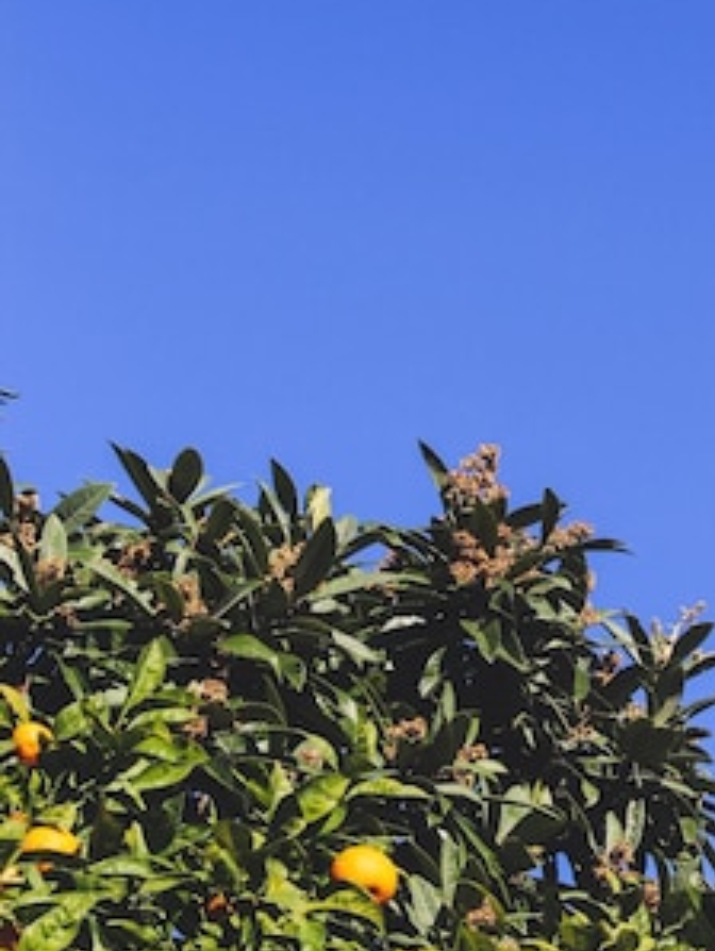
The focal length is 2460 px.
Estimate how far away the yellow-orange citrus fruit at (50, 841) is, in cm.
478.1
